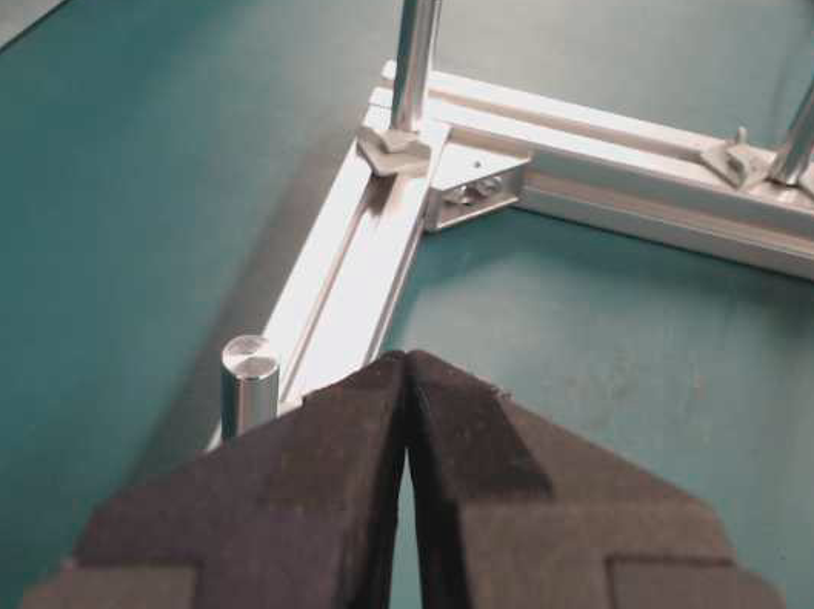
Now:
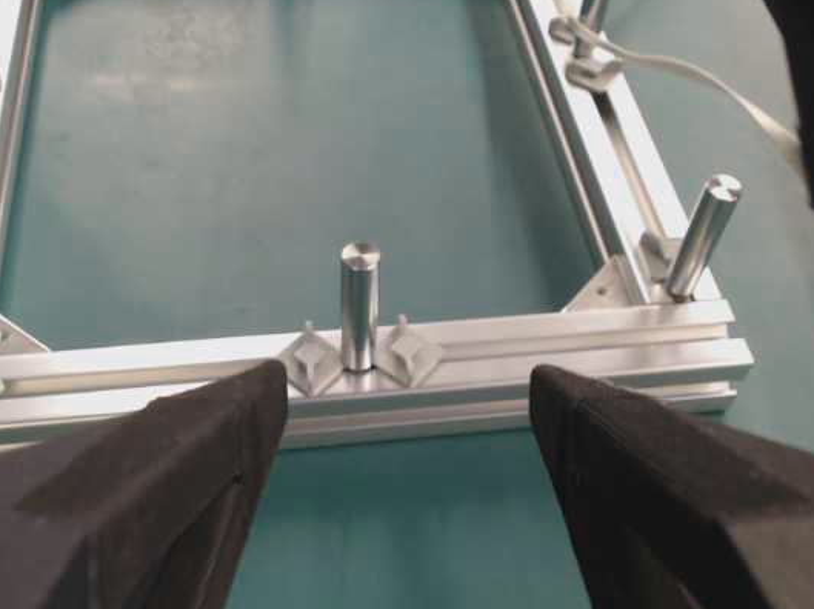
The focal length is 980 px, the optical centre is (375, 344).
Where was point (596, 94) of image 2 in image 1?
out of view
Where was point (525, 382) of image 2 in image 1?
out of view
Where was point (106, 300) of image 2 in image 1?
out of view
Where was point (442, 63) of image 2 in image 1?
out of view
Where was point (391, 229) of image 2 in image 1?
out of view
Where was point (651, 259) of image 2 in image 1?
out of view
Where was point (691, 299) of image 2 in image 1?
out of view
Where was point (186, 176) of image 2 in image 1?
out of view
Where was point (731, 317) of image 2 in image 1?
out of view
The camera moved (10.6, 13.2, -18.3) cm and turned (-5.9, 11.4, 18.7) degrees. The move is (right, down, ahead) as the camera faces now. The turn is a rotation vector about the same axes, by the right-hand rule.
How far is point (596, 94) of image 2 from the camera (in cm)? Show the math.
Same point in image 1: out of view, so can't triangulate
Estimated depth ≈ 44.0 cm
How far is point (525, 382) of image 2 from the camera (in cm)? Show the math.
Same point in image 1: out of view, so can't triangulate
Estimated depth ≈ 33.7 cm
